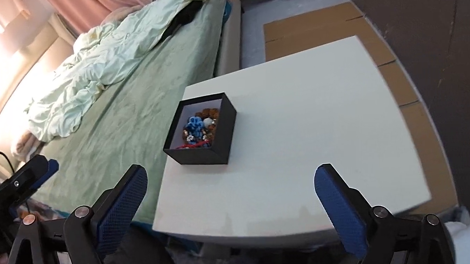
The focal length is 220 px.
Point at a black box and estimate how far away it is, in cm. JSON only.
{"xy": [215, 154], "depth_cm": 33.9}
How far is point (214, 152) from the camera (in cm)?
33.5
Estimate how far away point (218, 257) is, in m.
0.502
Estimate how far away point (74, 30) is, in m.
2.004
